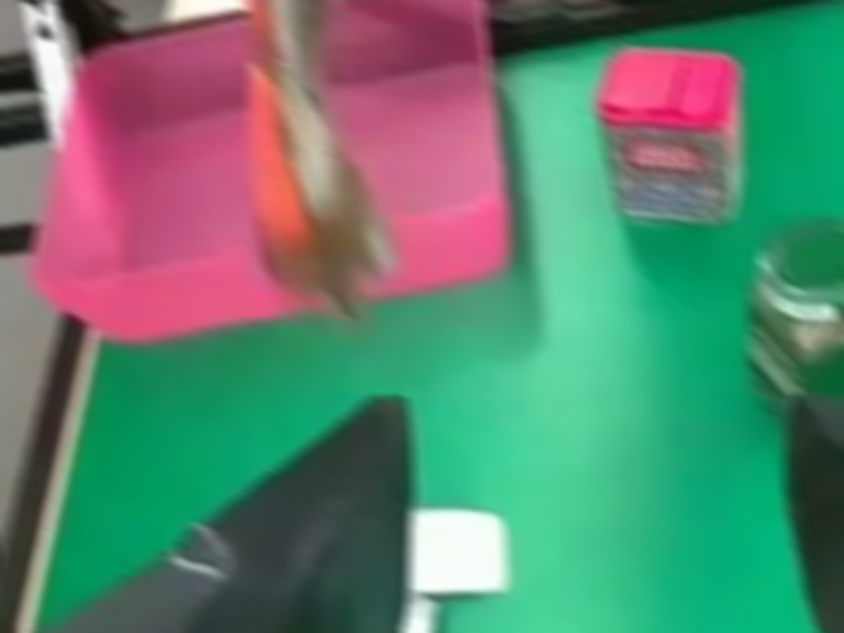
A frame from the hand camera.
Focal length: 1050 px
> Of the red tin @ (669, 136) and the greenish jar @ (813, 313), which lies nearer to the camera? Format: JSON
{"value": "greenish jar"}
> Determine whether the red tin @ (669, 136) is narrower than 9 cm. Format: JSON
{"value": true}
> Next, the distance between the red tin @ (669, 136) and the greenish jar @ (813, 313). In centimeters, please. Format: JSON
{"value_cm": 14.6}
